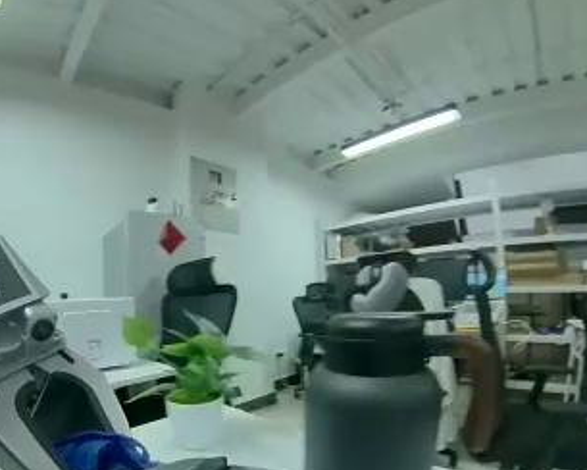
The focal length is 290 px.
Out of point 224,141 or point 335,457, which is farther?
point 224,141

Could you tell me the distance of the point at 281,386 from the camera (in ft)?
9.152

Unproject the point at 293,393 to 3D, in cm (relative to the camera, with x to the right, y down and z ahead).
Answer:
(4.8, 160.0, 267.2)

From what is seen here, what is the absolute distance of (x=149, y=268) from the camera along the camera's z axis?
1.481 m

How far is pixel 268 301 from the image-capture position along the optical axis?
2878 millimetres

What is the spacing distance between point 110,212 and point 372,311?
1856 mm

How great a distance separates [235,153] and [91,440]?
109.92 inches

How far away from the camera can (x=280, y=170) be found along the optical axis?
350.3 centimetres

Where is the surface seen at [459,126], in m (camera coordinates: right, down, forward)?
(1.933, -1.326, 3.357)

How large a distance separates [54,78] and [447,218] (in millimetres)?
4038

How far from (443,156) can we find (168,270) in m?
3.452

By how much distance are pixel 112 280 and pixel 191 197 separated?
93.9 centimetres

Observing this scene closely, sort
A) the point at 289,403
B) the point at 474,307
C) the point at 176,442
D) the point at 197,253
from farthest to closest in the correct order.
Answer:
the point at 289,403
the point at 474,307
the point at 197,253
the point at 176,442

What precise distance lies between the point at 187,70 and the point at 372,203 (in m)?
3.284

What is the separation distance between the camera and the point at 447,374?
1172 mm

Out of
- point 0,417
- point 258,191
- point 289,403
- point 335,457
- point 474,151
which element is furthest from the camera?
point 474,151

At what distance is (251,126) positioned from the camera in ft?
9.777

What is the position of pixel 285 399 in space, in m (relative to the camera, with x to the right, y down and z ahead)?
(-0.028, 1.586, 2.527)

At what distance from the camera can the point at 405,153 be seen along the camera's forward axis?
3867 mm

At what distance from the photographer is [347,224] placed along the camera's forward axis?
12.185 ft

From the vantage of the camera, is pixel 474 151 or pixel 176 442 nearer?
pixel 176 442

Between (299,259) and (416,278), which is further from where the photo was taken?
(299,259)

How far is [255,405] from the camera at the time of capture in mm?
2244
